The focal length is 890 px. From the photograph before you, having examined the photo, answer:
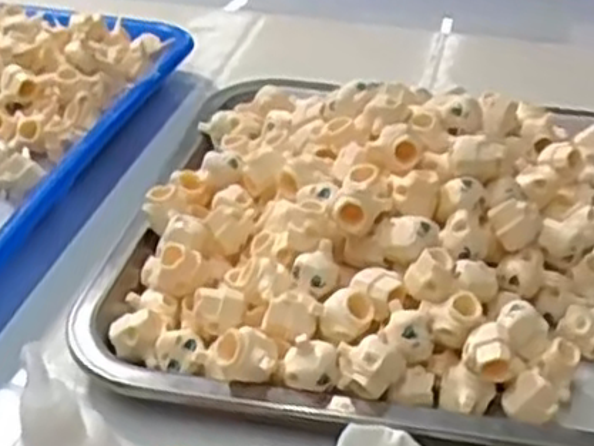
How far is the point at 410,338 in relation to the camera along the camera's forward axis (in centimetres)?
33.3

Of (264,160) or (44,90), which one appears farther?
(44,90)

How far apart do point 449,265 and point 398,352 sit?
45 mm

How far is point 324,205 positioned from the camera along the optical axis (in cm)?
37.6

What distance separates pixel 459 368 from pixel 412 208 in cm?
7.8

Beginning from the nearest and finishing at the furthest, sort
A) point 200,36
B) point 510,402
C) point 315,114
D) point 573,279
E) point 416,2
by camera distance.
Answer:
point 510,402, point 573,279, point 315,114, point 200,36, point 416,2

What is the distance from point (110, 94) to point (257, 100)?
8.2cm

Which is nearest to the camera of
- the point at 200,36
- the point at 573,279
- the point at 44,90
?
the point at 573,279

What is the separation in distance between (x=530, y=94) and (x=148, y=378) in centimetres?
44.2

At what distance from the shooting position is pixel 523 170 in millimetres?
425

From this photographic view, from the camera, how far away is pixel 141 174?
0.461 meters

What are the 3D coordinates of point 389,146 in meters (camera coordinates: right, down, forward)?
(0.040, -0.033, 0.391)

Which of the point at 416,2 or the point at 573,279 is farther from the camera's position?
the point at 416,2

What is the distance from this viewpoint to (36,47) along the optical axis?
1.716ft

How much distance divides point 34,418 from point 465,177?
216mm

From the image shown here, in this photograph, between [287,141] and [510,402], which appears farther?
[287,141]

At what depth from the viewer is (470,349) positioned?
330 millimetres

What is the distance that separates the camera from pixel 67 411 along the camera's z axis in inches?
9.48

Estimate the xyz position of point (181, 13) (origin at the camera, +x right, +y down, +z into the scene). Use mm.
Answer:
(-84, -152, 678)

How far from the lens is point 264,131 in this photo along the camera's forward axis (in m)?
0.461

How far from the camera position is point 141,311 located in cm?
35.9

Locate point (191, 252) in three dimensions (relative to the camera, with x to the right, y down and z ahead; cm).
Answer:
(-4.3, 1.3, 37.4)
